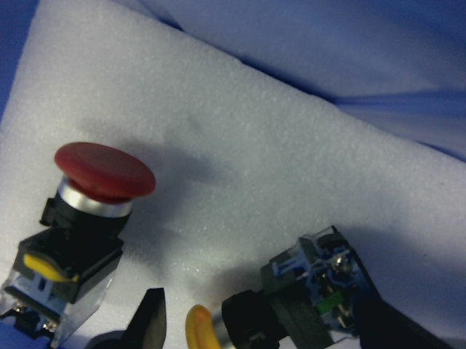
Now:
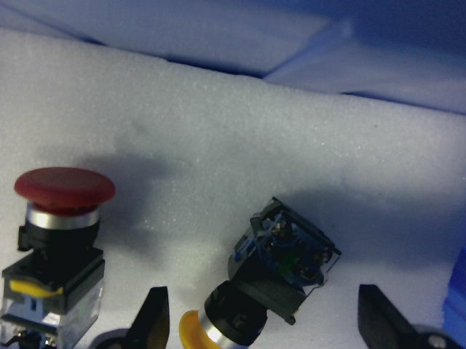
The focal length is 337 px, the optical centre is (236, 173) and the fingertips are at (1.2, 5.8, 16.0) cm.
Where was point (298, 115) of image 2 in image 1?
[364, 152]
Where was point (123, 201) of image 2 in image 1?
[158, 195]
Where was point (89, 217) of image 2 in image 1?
[122, 208]
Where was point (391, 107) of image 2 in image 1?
[463, 167]
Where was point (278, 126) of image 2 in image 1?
[339, 159]
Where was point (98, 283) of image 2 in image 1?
[110, 274]
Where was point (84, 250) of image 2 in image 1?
[107, 239]
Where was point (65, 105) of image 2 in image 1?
[124, 82]
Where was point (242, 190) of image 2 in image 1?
[283, 216]
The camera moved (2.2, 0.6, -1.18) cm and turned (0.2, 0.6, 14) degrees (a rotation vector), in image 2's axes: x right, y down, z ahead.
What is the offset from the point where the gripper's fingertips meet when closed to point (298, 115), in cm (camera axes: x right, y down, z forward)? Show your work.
In image 1: (364, 152)
Lens distortion: small
Without the rotation = (364, 152) rotated by (-0.2, -0.6, -14) degrees = (351, 123)
Parallax in x = 351 − 298 = 53 px
Pixels from centre = 351 − 236 = 115 px
Depth = (focal length × move right − pixels from centre × move ahead) ÷ parallax = (337 × 2.2 − 115 × (-1.18)) ÷ 53 = (741.4 − (-135.7)) ÷ 53 = 877.1 ÷ 53 = 16.5 cm
Right of the camera = (x − centre x) × depth ÷ focal length = (298 − 236) × 16.5 ÷ 337 = 3.0 cm
Down from the camera = (y − centre y) × depth ÷ focal length = (115 − 173) × 16.5 ÷ 337 = -2.8 cm
From the fingertips = (right, down, depth) − fingertips = (3.0, -2.8, 16.5) − (1.2, 5.8, 16.0) = (1.8, -8.6, 0.5) cm
Between the fingers? no
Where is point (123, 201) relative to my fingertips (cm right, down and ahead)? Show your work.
In image 1: (158, 195)
Lens distortion: small
Without the rotation = (158, 195) rotated by (-0.2, -0.6, -14) degrees = (162, 215)
Parallax in x = 162 − 123 = 39 px
Pixels from centre = 162 − 236 = -74 px
Depth = (focal length × move right − pixels from centre × move ahead) ÷ parallax = (337 × 2.2 − (-74) × (-1.18)) ÷ 39 = (741.4 − 87.32) ÷ 39 = 654.08 ÷ 39 = 16.8 cm
Right of the camera = (x − centre x) × depth ÷ focal length = (123 − 236) × 16.8 ÷ 337 = -5.6 cm
Down from the camera = (y − centre y) × depth ÷ focal length = (201 − 173) × 16.8 ÷ 337 = 1.4 cm
From the fingertips = (right, down, depth) − fingertips = (-5.6, 1.4, 16.8) − (1.2, 5.8, 16.0) = (-6.8, -4.4, 0.8) cm
Between the fingers? no
